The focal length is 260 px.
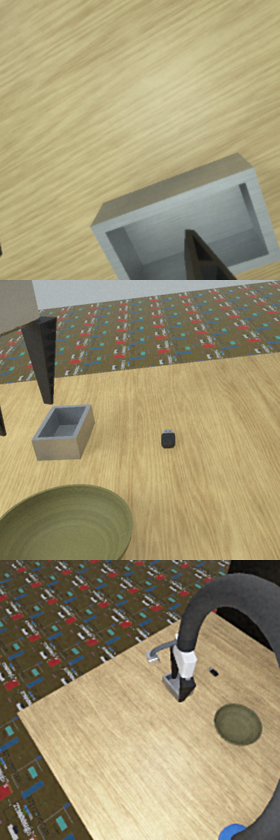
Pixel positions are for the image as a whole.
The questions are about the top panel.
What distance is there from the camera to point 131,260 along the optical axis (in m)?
0.17

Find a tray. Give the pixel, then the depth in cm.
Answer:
(161, 236), 17.7 cm

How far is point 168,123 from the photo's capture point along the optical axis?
16.5cm

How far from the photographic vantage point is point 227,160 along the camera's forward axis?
15.8 cm

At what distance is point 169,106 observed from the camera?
16.3cm

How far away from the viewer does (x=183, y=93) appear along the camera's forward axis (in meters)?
0.16

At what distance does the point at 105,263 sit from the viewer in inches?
7.44

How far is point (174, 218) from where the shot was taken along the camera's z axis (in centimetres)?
17.3

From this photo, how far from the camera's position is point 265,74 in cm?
15.4
